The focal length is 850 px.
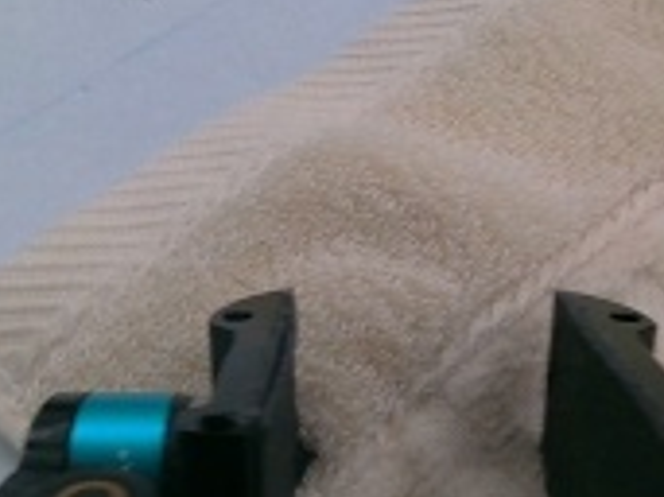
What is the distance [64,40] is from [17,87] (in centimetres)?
1.2

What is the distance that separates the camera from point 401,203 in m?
0.109

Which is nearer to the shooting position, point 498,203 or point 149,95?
point 498,203

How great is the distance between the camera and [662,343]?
98 mm

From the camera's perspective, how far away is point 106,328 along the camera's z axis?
0.321ft

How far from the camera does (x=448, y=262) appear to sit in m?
0.103

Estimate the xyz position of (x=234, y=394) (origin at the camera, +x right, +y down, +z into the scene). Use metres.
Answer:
(-0.009, 0.013, 0.074)

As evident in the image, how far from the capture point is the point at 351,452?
0.091m

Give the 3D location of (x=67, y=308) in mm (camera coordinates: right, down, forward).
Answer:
(-31, 7, 99)

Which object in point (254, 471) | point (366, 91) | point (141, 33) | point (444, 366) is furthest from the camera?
point (141, 33)

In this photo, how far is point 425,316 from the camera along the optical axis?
0.099m

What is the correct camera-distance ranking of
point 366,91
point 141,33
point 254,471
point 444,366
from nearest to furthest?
point 254,471 < point 444,366 < point 366,91 < point 141,33

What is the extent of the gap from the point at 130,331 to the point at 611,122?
73mm

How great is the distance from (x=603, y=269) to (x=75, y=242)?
0.215 feet

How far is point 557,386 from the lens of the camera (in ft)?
0.296

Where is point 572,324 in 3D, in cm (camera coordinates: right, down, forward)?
(2.5, 0.8, 8.8)

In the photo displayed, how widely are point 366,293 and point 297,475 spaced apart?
0.078 feet

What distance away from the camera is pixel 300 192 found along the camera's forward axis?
0.361ft

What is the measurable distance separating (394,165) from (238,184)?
0.021 meters

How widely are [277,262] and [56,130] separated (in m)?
0.053

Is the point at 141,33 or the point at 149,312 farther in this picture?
the point at 141,33

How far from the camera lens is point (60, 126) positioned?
13.6 centimetres

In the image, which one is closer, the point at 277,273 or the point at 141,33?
the point at 277,273
